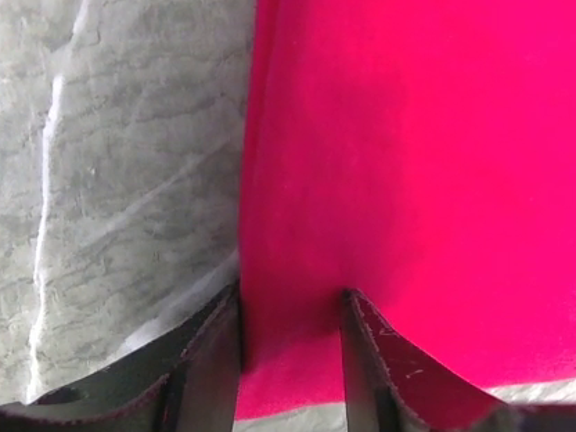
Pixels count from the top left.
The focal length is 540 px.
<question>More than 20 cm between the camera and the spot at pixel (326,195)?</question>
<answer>Nope.</answer>
